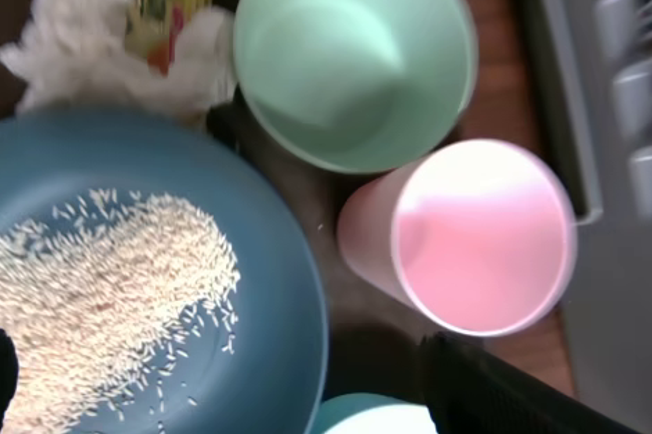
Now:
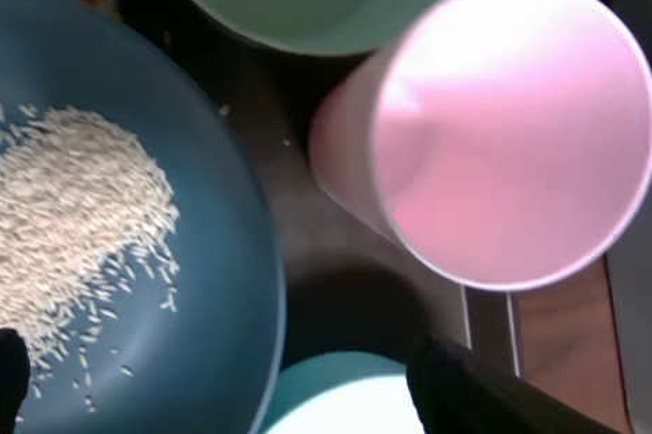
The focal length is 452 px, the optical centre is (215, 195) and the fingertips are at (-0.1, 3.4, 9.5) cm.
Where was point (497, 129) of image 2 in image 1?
[474, 229]
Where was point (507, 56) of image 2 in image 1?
[480, 182]
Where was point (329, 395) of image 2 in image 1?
[355, 418]
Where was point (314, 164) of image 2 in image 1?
[341, 243]
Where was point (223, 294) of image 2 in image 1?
[275, 340]
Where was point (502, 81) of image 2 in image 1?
[477, 197]
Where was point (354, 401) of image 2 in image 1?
[375, 423]
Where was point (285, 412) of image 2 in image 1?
[324, 430]
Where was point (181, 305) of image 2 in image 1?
[238, 349]
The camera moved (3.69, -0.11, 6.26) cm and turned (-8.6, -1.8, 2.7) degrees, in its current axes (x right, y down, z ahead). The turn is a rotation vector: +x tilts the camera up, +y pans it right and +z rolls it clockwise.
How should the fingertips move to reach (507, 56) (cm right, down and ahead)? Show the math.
Same point in image 1: (480, 182)
Lens distortion: small
Corrected for the turn = (480, 182) rotated by (8.6, 1.8, -2.7) degrees = (502, 99)
Disparity in y = 99 - 56 = 43 px
Pixels from centre = 99 - 195 = -96 px
Depth = (focal length * move down - pixels from centre * move ahead) / disparity = (452 * (-0.11) - (-96) * 6.26) / 43 = (-49.72 - (-600.96)) / 43 = 551.24 / 43 = 12.8 cm
Right of the camera = (x - centre x) * depth / focal length = (507 - 215) * 12.8 / 452 = 8.3 cm
Down from the camera = (y - centre y) * depth / focal length = (56 - 195) * 12.8 / 452 = -3.9 cm
From the fingertips = (right, down, depth) - fingertips = (8.3, -3.9, 12.8) - (-0.1, 3.4, 9.5) = (8.4, -7.3, 3.3) cm
Between the fingers? no
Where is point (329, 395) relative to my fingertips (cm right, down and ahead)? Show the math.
Same point in image 1: (355, 418)
Lens distortion: small
Corrected for the turn = (355, 418) rotated by (8.6, 1.8, -2.7) degrees = (370, 334)
Disparity in y = 334 - 395 = -61 px
Pixels from centre = 334 - 195 = 139 px
Depth = (focal length * move down - pixels from centre * move ahead) / disparity = (452 * (-0.11) - 139 * 6.26) / (-61) = (-49.72 - 870.14) / (-61) = -919.86 / (-61) = 15.1 cm
Right of the camera = (x - centre x) * depth / focal length = (329 - 215) * 15.1 / 452 = 3.8 cm
Down from the camera = (y - centre y) * depth / focal length = (395 - 195) * 15.1 / 452 = 6.7 cm
From the fingertips = (right, down, depth) - fingertips = (3.8, 6.7, 15.1) - (-0.1, 3.4, 9.5) = (3.9, 3.3, 5.6) cm
Between the fingers? no
